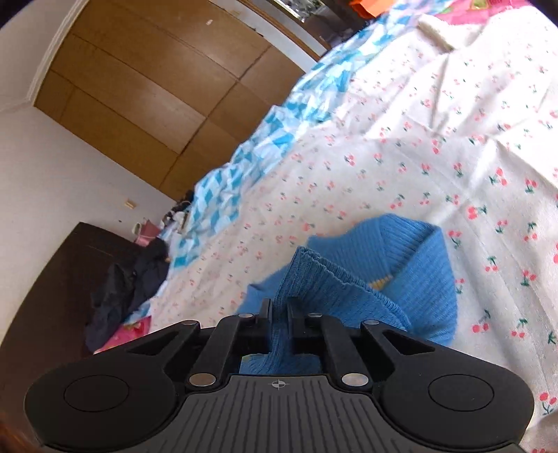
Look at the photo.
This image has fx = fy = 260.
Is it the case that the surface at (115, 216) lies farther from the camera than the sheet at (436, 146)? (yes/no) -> Yes
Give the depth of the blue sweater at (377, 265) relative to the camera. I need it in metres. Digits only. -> 0.215
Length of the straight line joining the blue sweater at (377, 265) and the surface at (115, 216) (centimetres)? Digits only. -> 193.6
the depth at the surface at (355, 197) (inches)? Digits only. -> 11.7
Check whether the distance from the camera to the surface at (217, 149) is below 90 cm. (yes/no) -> No
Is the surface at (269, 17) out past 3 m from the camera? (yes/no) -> No
